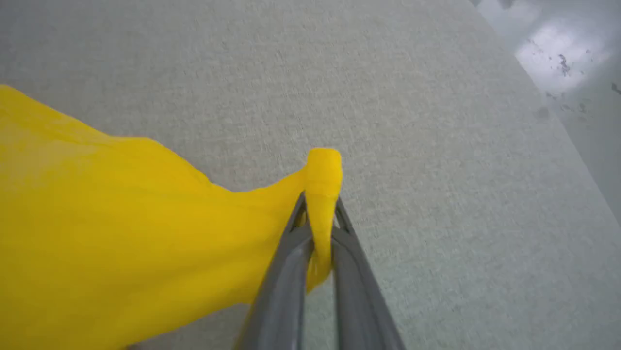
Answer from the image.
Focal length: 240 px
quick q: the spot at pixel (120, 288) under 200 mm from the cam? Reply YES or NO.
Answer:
YES
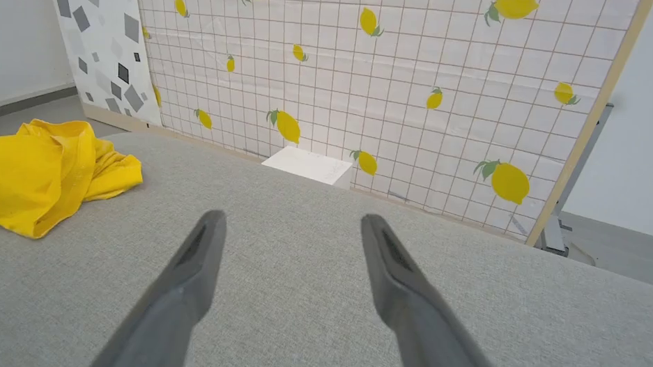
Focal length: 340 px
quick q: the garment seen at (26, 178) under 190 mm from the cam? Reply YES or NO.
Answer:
NO
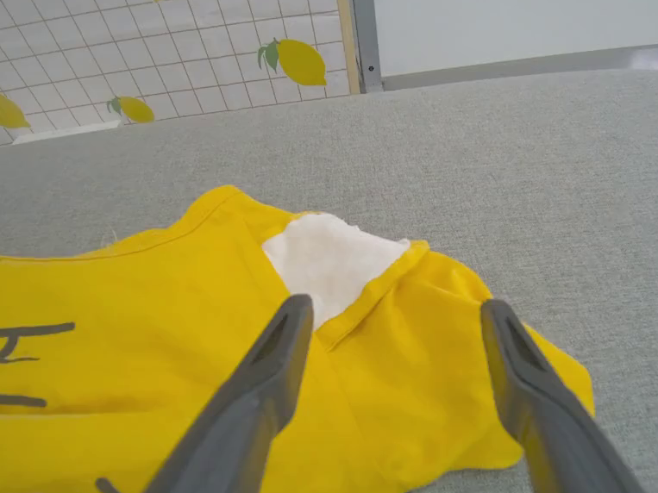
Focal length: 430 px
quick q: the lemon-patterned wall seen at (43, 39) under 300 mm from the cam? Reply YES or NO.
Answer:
NO
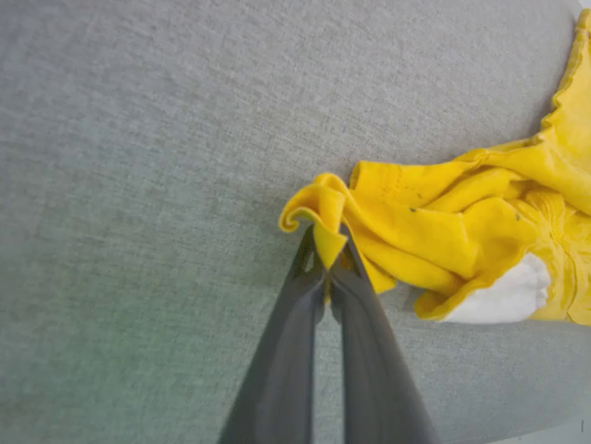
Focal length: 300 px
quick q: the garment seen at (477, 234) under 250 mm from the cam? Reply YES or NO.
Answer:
YES
